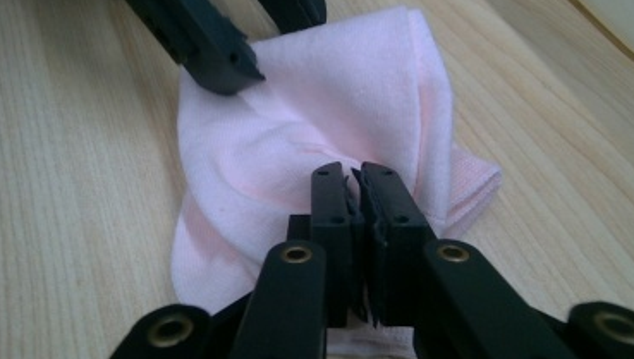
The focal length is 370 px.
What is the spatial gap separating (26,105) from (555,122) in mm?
195

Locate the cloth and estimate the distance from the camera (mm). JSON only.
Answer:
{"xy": [334, 109], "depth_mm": 103}

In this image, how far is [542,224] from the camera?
0.416ft

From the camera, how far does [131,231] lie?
11.3 centimetres

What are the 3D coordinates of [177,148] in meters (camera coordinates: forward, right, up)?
(0.123, -0.046, 0.010)

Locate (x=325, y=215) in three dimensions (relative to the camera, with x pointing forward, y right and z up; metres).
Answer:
(0.070, 0.002, -0.007)

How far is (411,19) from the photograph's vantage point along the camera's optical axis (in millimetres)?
98

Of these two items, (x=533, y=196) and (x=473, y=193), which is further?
(x=533, y=196)

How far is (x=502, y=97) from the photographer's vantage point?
149 millimetres

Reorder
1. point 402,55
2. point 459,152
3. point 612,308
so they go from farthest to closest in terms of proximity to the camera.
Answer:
point 459,152 → point 402,55 → point 612,308

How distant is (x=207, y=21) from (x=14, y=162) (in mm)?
77

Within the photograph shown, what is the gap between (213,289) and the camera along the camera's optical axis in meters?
0.096

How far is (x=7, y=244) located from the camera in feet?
0.353

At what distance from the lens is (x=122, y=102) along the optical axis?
0.429ft

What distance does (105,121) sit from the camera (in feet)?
0.417

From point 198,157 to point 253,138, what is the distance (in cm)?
1.6

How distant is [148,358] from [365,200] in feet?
0.163
